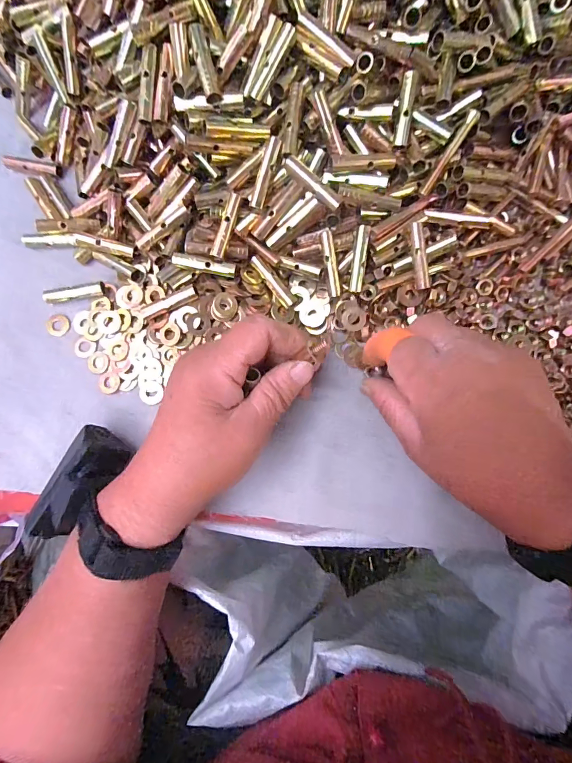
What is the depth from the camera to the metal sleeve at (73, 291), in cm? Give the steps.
Edge pixels: (42, 297), (105, 288)
True size across the line of sight ≈ 4.7 cm
Size in the image = √((105 − 42)² + (297 − 288)²) = 64 px
Focal length ≈ 380 px
Depth = focal length × true size ÷ size in the image = 380 × 4.7 ÷ 64 = 27.9 cm
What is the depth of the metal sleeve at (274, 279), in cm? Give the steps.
Edge pixels: (253, 255), (291, 307)
True size across the line of sight ≈ 4.5 cm
Size in the image = √((291 − 253)² + (307 − 255)²) = 64 px
Depth = focal length × true size ÷ size in the image = 380 × 4.5 ÷ 64 = 26.7 cm
